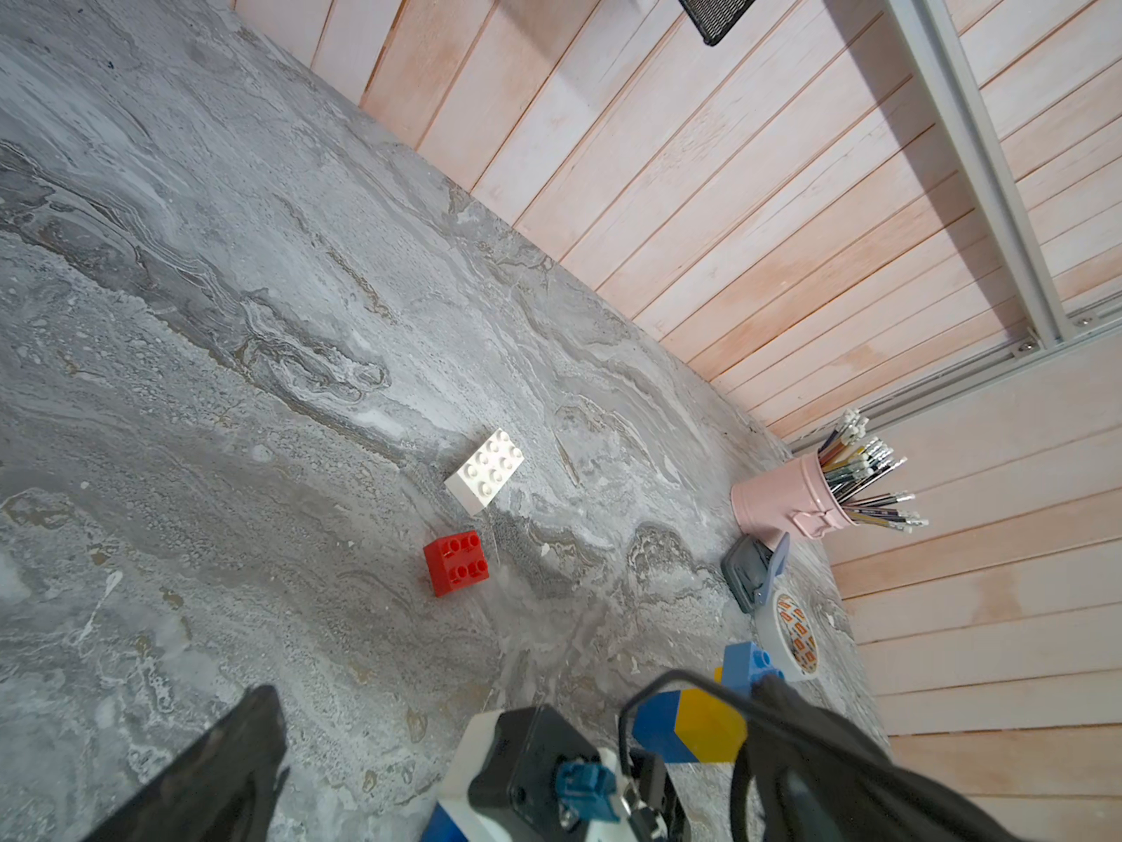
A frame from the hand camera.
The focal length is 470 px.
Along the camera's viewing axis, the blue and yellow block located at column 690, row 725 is 0.32 metres out.
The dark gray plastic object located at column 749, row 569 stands 0.05 metres high.
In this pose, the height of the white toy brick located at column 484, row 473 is 0.02 metres.
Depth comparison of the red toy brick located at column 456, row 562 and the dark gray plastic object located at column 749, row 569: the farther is the dark gray plastic object.
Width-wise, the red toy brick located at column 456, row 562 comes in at 0.04 metres.
